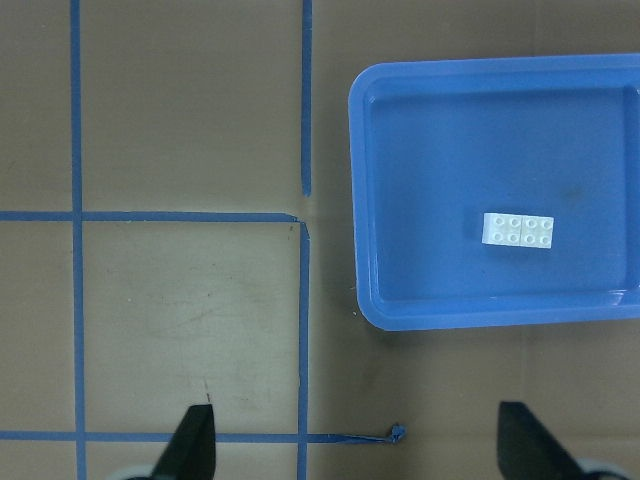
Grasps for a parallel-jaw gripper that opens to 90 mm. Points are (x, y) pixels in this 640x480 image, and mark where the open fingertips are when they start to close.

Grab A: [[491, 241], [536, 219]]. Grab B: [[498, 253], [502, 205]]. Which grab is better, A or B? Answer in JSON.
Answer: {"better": "B", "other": "too_narrow"}

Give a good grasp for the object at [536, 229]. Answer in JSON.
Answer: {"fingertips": [[511, 255], [516, 205]]}

